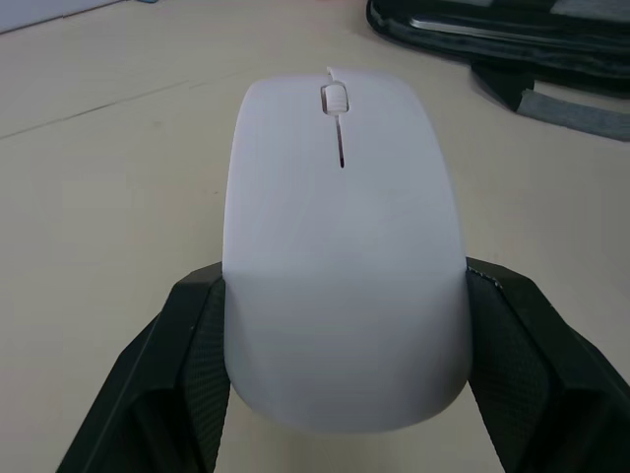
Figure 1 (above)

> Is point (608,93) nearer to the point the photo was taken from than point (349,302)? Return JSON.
{"answer": false}
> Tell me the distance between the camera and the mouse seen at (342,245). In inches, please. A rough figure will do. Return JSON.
{"answer_in": 3}
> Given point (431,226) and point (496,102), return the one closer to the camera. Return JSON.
{"answer": "point (431,226)"}
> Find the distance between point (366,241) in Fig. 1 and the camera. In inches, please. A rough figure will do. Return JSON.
{"answer_in": 3}
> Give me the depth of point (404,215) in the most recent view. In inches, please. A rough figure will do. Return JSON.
{"answer_in": 3}
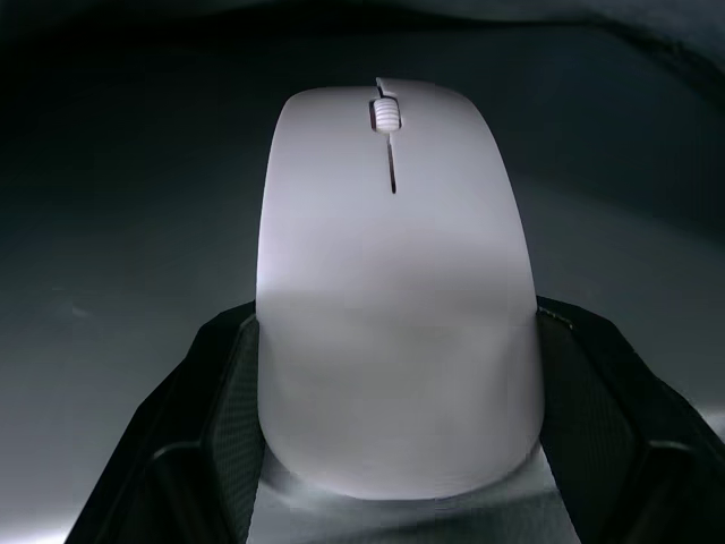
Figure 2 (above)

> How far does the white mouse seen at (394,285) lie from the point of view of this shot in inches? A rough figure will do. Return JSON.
{"answer_in": 3}
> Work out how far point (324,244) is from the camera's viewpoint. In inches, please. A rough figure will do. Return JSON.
{"answer_in": 3}
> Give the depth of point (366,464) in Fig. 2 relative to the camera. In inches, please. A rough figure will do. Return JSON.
{"answer_in": 3}
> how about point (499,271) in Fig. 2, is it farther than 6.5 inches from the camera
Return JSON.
{"answer": false}
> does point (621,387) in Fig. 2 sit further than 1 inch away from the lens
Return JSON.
{"answer": true}
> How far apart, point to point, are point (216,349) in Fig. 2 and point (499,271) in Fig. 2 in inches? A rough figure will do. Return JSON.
{"answer_in": 2}
